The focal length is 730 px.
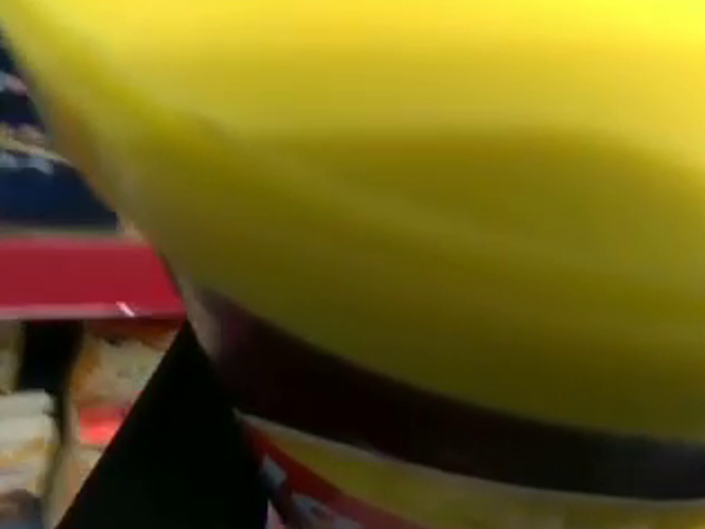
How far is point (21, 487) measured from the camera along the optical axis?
1.904ft

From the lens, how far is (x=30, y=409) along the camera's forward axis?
22.13 inches

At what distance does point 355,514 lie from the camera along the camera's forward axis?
69 millimetres

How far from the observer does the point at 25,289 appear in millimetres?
343

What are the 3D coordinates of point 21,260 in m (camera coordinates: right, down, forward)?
(-0.147, -0.002, 0.335)

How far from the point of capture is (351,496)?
0.066 m

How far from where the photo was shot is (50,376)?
621mm

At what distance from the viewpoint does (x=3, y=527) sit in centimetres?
61.8

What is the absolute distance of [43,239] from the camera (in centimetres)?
33.6

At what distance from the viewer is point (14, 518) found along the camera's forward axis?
1.984ft

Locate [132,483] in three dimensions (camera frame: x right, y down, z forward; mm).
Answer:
(-24, 24, 81)
